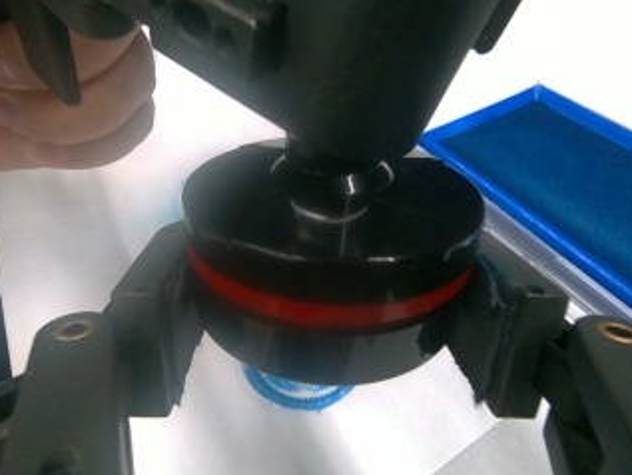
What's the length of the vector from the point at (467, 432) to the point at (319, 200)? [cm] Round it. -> About 11 cm, straight-line.
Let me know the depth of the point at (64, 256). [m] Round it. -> I'd estimate 0.19 m.
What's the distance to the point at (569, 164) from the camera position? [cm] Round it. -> Maybe 20 cm.
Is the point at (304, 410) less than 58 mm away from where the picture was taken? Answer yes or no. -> No
